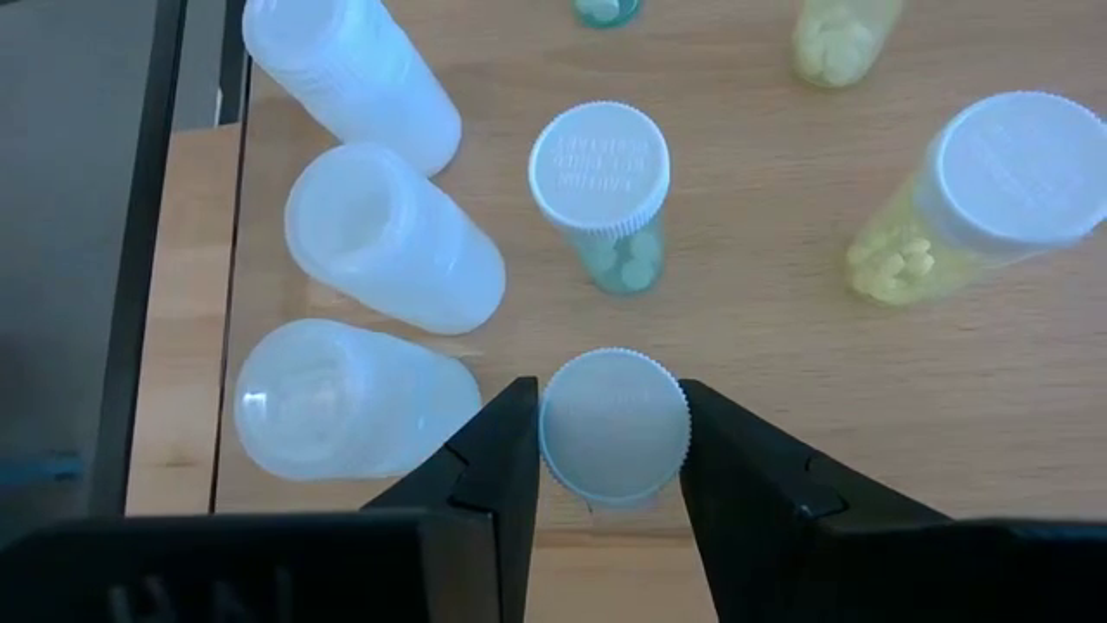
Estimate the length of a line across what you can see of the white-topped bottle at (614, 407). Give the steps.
True size ≈ 2.7 cm
Endpoints: (614, 348), (614, 507)
Size in pixels = 507 - 348 = 159 px
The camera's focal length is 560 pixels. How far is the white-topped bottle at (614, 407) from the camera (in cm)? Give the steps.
Depth = focal length × true size / size in pixels = 560 × 2.7 / 159 = 9.5 cm
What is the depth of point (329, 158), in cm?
11.7
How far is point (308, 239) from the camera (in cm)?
11.4
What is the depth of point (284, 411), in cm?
10.6
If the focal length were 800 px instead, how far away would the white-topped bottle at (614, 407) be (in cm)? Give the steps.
Depth = focal length × true size / size in pixels = 800 × 2.7 / 159 = 13.6 cm
